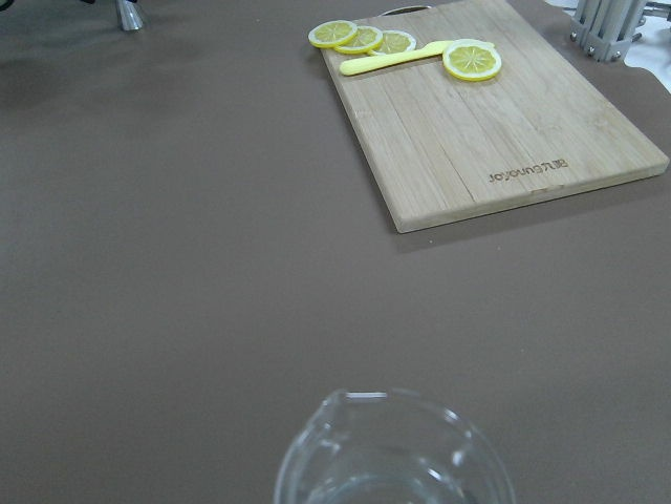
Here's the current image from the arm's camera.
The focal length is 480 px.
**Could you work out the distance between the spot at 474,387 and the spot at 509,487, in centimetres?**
6.1 cm

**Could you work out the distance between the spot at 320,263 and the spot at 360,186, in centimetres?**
9.1 cm

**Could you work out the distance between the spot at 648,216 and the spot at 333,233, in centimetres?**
25.4 cm

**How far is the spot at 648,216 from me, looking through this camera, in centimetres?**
39.0 cm

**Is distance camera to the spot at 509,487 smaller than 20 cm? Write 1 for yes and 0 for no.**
0

